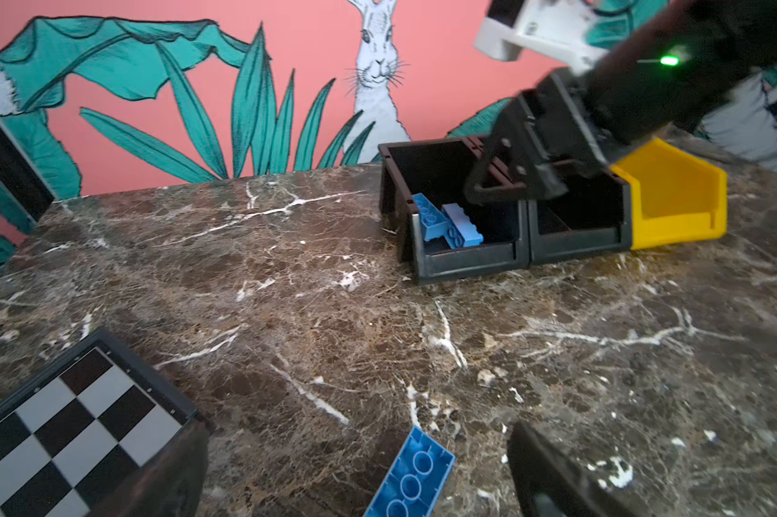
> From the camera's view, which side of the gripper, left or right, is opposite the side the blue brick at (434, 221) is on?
left
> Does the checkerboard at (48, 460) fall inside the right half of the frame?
no
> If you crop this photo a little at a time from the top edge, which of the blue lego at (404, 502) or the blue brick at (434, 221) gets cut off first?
the blue brick
